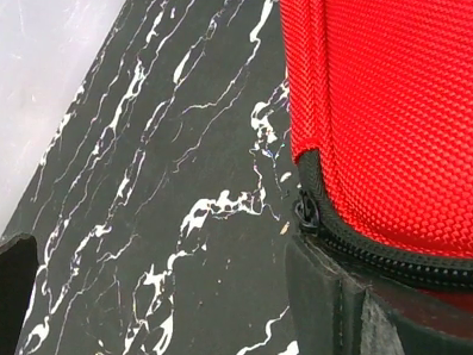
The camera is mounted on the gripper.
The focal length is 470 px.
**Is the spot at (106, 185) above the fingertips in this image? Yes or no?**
Yes.

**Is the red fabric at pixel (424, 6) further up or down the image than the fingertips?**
Up.

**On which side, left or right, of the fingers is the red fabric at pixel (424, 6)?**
right

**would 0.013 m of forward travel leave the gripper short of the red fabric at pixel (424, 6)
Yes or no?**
Yes.

